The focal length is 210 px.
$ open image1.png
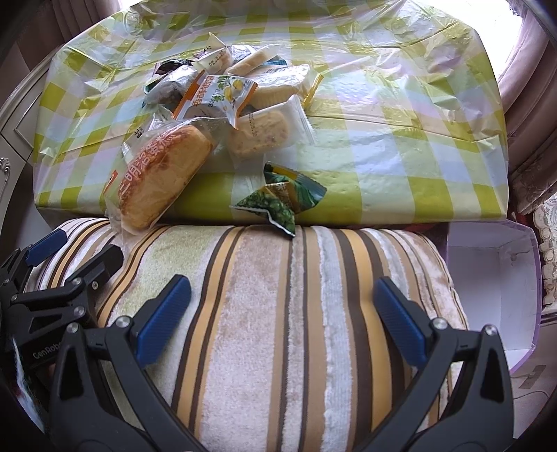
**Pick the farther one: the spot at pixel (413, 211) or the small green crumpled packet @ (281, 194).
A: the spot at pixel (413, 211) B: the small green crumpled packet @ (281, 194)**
A: the spot at pixel (413, 211)

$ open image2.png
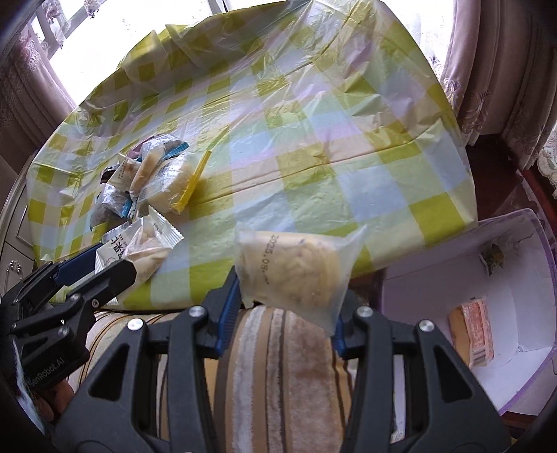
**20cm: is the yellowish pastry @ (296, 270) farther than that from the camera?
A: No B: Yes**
A: No

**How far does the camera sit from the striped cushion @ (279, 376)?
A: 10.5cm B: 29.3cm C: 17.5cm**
A: 10.5cm

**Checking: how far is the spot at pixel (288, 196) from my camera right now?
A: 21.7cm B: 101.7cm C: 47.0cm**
A: 21.7cm

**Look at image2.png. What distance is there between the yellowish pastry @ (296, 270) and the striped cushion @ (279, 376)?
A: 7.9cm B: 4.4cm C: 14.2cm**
A: 7.9cm

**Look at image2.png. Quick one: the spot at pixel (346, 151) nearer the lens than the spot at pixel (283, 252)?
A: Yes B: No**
B: No

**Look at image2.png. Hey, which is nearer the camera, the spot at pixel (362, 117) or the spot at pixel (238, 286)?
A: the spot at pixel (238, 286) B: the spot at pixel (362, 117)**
A: the spot at pixel (238, 286)

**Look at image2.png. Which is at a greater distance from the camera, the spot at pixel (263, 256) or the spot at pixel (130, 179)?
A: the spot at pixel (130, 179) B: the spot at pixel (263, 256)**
A: the spot at pixel (130, 179)

